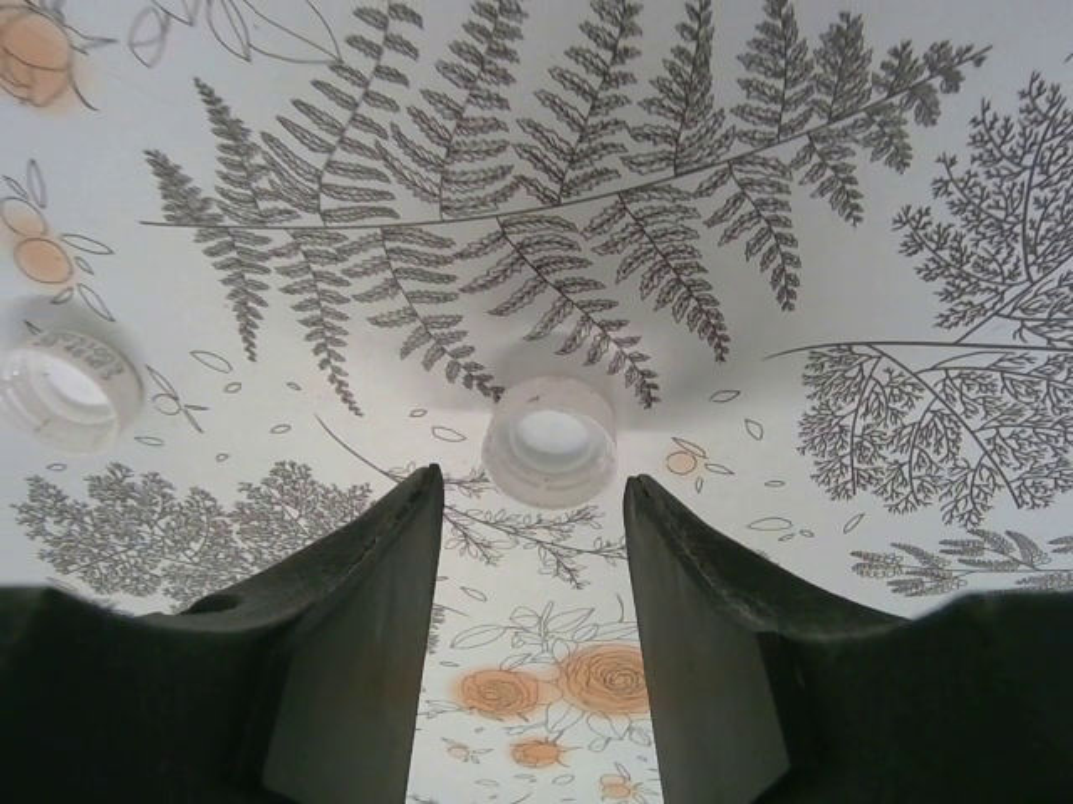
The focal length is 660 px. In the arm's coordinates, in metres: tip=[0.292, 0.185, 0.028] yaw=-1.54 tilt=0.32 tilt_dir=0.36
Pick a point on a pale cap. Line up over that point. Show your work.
Pale cap: pixel (549, 439)
Going straight down, the gripper lands at: (537, 453)
Gap right in the image ≈ 0.003 m
Gap up in the image ≈ 0.003 m
Image right, in the arm's axes = (cos(yaw), sin(yaw)) = (cos(-1.54), sin(-1.54)) = (0.031, -1.000)
Image up, in the arm's axes = (-sin(yaw), cos(yaw)) = (1.000, 0.031)
Move = gap right · image right + gap up · image up = 0.003 · (0.031, -1.000) + 0.003 · (1.000, 0.031) = (0.003, -0.003) m
Target = tip + move = (0.292, 0.185) + (0.003, -0.003) = (0.295, 0.182) m
Length of the move = √(0.003² + (-0.003)²) = 0.004 m
Already lined up (within 0.02 m)? 0.004 < 0.02, so yes
